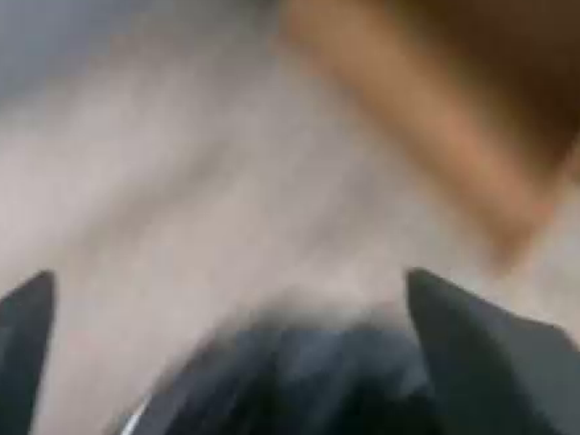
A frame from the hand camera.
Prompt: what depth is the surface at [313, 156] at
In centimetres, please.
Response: I'd say 83.6 cm.

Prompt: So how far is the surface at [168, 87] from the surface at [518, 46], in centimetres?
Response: The distance is about 53.2 cm.

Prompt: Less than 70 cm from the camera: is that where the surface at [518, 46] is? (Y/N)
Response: N

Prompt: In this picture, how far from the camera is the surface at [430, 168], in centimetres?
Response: It's 88.1 cm away.

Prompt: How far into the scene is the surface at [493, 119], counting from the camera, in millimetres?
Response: The camera is 923 mm from the surface at [493, 119].

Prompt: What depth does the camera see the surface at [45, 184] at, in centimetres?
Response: 62.9 cm or so.

